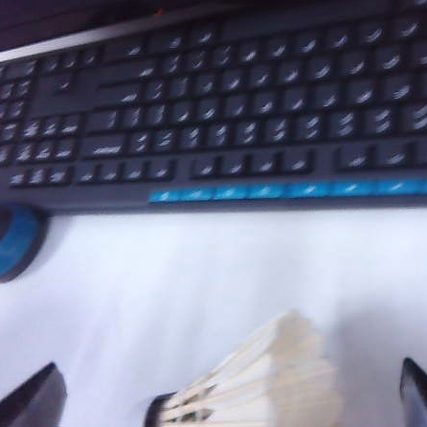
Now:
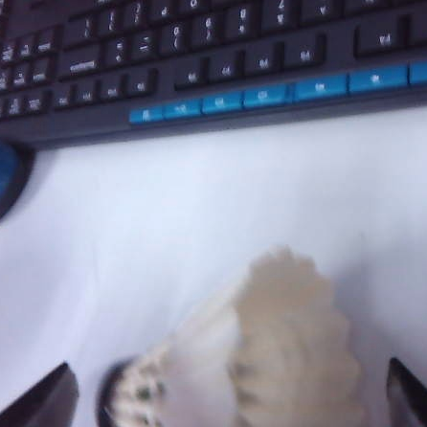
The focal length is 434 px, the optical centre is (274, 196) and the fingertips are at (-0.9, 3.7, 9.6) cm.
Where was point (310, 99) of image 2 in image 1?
[302, 197]
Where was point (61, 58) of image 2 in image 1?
[85, 141]
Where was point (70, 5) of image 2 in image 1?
[95, 98]
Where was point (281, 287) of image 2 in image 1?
[298, 338]
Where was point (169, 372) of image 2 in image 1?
[212, 399]
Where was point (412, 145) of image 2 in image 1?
[377, 236]
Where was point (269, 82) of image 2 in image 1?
[269, 181]
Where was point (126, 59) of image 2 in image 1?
[149, 149]
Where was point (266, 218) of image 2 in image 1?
[266, 284]
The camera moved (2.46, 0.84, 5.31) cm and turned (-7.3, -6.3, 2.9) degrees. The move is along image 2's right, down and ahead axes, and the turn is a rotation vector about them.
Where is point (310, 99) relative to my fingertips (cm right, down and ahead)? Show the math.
Same point in image 1: (302, 197)
Lens distortion: small
Without the rotation = (302, 197) rotated by (7.3, 6.3, -2.9) degrees = (350, 138)
Shift in x = 350 - 310 = 40 px
Pixels from centre = 350 - 274 = 76 px
Depth = (focal length · move right - pixels from centre · move ahead) / shift = (434 · 2.46 - 76 · 5.31) / 40 = (1067.64 - 403.56) / 40 = 664.08 / 40 = 16.6 cm
Right of the camera = (x - centre x) · depth / focal length = (310 - 274) · 16.6 / 434 = 1.4 cm
Down from the camera = (y - centre y) · depth / focal length = (99 - 196) · 16.6 / 434 = -3.7 cm
From the fingertips = (right, down, depth) - fingertips = (1.4, -3.7, 16.6) - (-0.9, 3.7, 9.6) = (2.3, -7.4, 7.0) cm
If I closed now, would that point be between the fingertips? no
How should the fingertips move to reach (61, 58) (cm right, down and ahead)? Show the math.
Same point in image 1: (85, 141)
Lens distortion: small
Without the rotation = (85, 141) rotated by (7.3, 6.3, -2.9) degrees = (132, 95)
Shift in x = 132 - 61 = 71 px
Pixels from centre = 132 - 274 = -142 px
Depth = (focal length · move right - pixels from centre · move ahead) / shift = (434 · 2.46 - (-142) · 5.31) / 71 = (1067.64 - (-754.02)) / 71 = 1821.66 / 71 = 25.7 cm
Right of the camera ≈ -12.4 cm
Down from the camera ≈ -8.1 cm
From the fingertips = (right, down, depth) - fingertips = (-12.4, -8.1, 25.7) - (-0.9, 3.7, 9.6) = (-11.5, -11.8, 16.1) cm
If I closed now, would that point be between the fingertips? no
